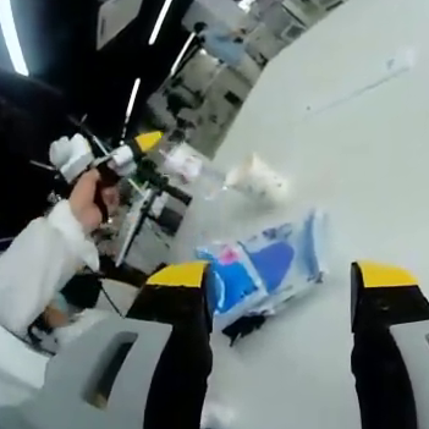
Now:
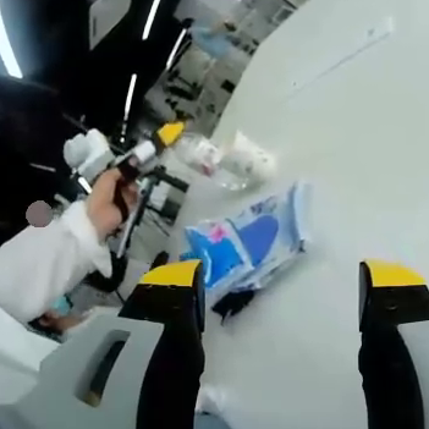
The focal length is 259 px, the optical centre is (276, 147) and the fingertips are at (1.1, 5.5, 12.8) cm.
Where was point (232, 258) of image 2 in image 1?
[245, 283]
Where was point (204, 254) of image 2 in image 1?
[216, 276]
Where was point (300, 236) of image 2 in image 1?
[318, 267]
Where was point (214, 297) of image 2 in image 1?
[226, 321]
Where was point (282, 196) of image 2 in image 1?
[299, 224]
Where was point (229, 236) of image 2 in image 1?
[241, 260]
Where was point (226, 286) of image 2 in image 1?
[239, 311]
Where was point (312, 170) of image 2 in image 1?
[327, 195]
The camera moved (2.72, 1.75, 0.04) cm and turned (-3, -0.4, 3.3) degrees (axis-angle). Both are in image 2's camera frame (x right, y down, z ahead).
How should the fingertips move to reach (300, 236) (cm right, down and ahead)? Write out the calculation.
In image 1: (318, 267)
Lens distortion: too large to triangulate
Depth: about 23.2 cm
Right of the camera: about 2.2 cm
Down from the camera: about 8.3 cm
From the fingertips = (right, down, depth) - fingertips = (2.2, 8.3, 23.2) - (1.1, 5.5, 12.8) = (1.1, 2.8, 10.4) cm
If I closed now, would that point be between the fingertips? no
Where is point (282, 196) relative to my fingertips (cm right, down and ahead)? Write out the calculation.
In image 1: (299, 224)
Lens distortion: small
Corrected for the turn = (299, 224) rotated by (3, 0.4, -3.3) degrees = (304, 208)
Disparity in x = 304 - 282 = 22 px
Pixels from centre = 304 - 276 = 28 px
Depth = (focal length * move right - pixels from centre * move ahead) / disparity = (259 * 2.72 - 28 * 0.04) / 22 = (704.48 - 1.12) / 22 = 703.36 / 22 = 32.0 cm
Right of the camera: about 0.9 cm
Down from the camera: about 6.0 cm
From the fingertips = (right, down, depth) - fingertips = (0.9, 6.0, 32.0) - (1.1, 5.5, 12.8) = (-0.2, 0.5, 19.2) cm
If I closed now, would that point be between the fingertips? no
